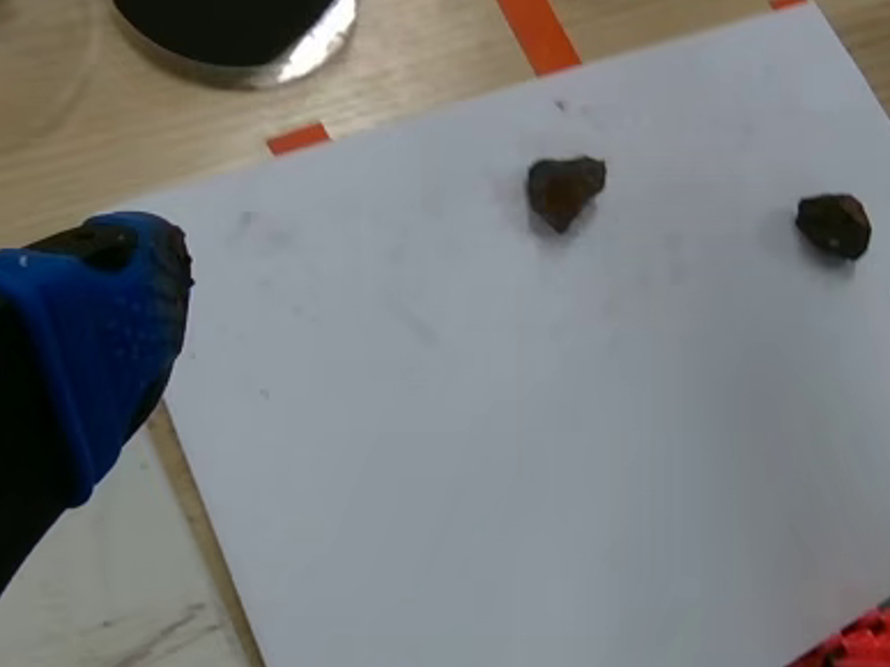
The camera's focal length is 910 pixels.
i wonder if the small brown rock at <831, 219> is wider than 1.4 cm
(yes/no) Yes
